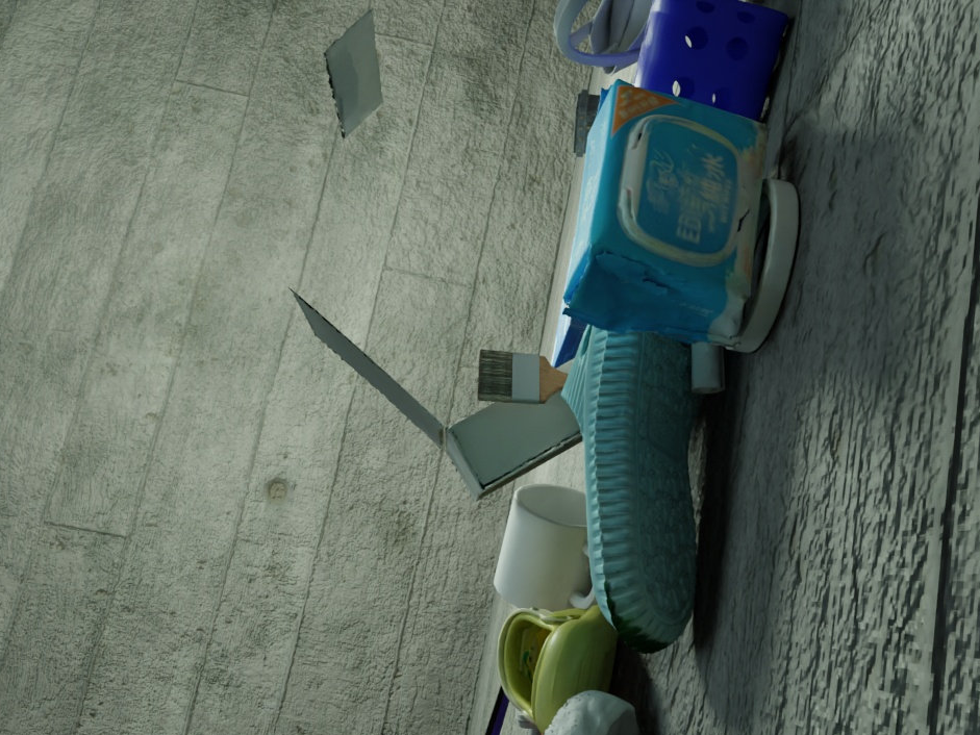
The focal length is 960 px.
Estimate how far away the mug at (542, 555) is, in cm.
86.7
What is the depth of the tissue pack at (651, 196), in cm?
49.7
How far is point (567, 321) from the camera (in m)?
1.24
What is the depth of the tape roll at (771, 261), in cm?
51.1
